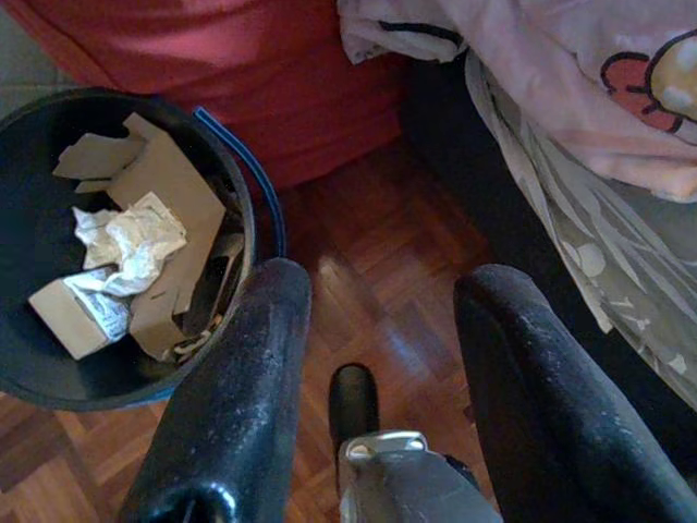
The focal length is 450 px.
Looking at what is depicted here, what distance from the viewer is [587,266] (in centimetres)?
41.3

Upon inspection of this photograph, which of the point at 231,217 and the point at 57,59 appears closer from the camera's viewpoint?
the point at 57,59

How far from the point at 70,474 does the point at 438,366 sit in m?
0.564

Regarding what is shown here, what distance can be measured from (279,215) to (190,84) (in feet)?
0.536

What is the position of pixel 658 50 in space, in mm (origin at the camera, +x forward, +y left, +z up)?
(242, -172, 117)

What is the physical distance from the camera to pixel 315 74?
456mm

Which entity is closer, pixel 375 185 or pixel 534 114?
pixel 534 114

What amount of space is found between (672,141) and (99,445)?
0.762 m

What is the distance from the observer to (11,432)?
65.0cm

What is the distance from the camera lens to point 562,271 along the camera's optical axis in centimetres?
46.0

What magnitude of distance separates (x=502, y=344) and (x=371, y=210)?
616mm

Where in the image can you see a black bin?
[120,250]

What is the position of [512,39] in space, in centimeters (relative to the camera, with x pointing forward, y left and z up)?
(29.3, -11.0, 14.9)

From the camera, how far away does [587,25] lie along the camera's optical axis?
0.864 ft

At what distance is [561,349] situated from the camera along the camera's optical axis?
0.067 meters

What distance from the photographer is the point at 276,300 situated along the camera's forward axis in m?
0.079

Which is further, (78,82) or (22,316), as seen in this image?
(22,316)

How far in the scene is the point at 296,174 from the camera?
587 millimetres
